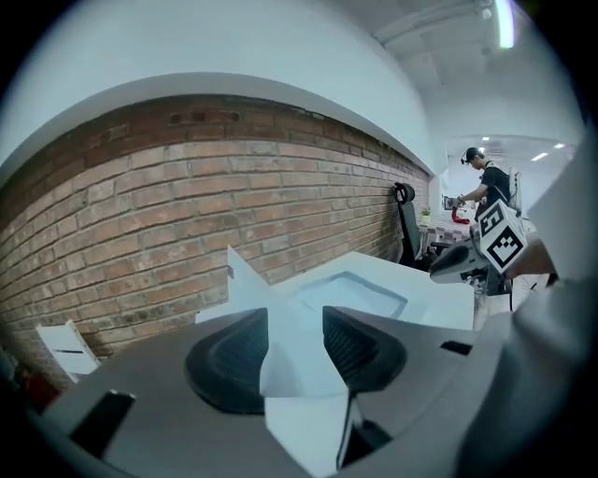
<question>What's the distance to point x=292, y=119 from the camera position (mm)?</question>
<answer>It's roughly 458 millimeters from the lens.</answer>
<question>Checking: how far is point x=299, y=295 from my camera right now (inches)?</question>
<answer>Maybe 18.4 inches.</answer>
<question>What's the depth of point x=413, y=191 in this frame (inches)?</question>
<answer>Roughly 36.9 inches from the viewpoint.</answer>
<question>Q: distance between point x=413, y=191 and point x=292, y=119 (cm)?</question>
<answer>About 110.4 centimeters apart.</answer>
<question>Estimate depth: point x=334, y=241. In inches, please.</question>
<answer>About 26.9 inches.</answer>
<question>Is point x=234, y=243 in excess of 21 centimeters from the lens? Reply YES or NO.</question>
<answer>YES</answer>
